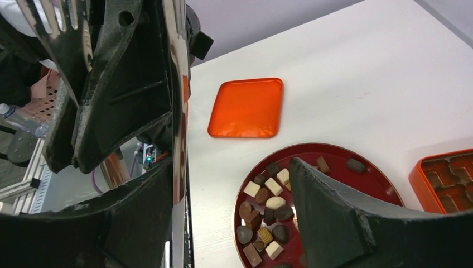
Side of the orange box at <440, 181> with respect to the end effector: left or right?
right
Tell me which way, left or right, the TCP should go for the chocolate at <280, 230>.
right
does the gripper need to shift right to line up with the red plate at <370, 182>
(yes/no)
yes
Along the approach vector, what's the offset from the TCP to the orange box at <440, 181>? No need to be exact.
4 inches
I need the approach-axis distance from the fingertips to the red plate. No need to be exact.
5 inches
